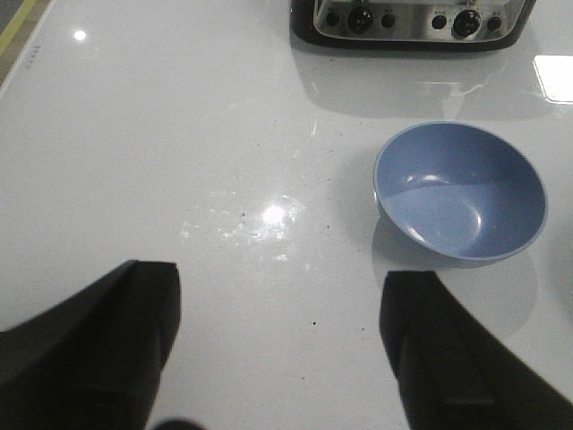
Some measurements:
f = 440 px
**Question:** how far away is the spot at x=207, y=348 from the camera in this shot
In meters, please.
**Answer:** 0.337 m

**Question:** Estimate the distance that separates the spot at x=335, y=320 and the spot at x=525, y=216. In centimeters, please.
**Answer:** 17.3 cm

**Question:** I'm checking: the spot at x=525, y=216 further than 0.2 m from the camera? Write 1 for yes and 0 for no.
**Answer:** 1

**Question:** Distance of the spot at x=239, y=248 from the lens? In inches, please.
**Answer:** 15.1 in

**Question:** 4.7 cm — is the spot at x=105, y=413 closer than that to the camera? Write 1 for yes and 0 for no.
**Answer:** 0

